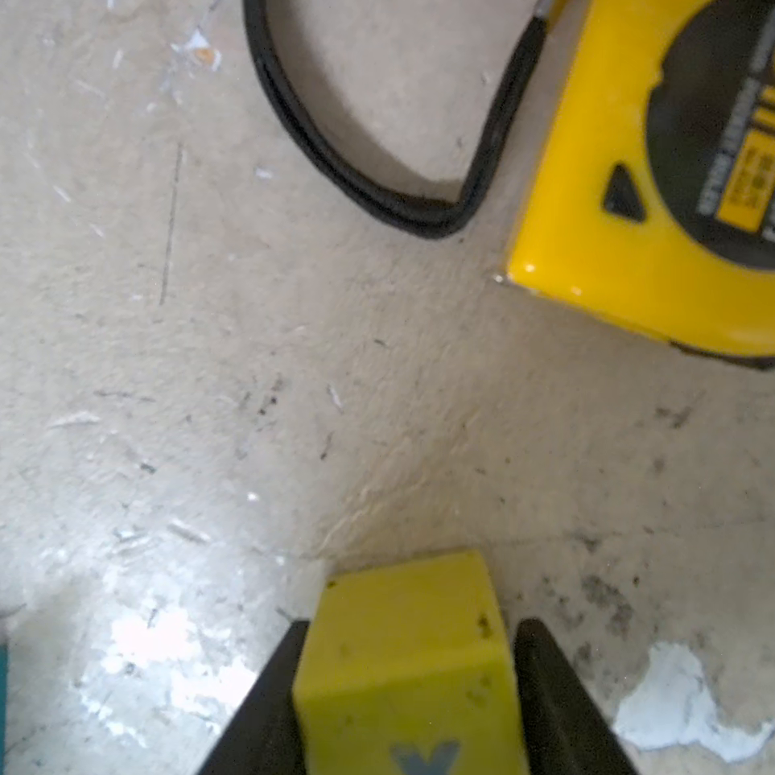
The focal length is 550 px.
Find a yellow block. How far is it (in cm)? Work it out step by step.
Location: (406, 674)
Opposite edges: (300, 722), (515, 688)
Span in the image = sqrt((515 - 300)^2 + (722 - 688)^2) = 218 px
Actual span: about 2.9 cm
Distance from the camera = focal length * actual span / span in the image = 550 * 2.9 / 218 = 7.3 cm
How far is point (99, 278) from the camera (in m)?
0.096
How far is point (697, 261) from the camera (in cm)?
7.3
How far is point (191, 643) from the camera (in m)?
0.102
